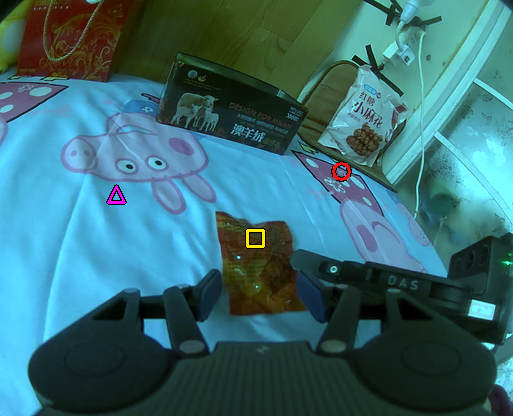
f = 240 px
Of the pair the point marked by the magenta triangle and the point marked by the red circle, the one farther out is the point marked by the red circle.
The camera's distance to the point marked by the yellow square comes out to 0.196 metres.
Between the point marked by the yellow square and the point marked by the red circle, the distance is 0.331 metres.
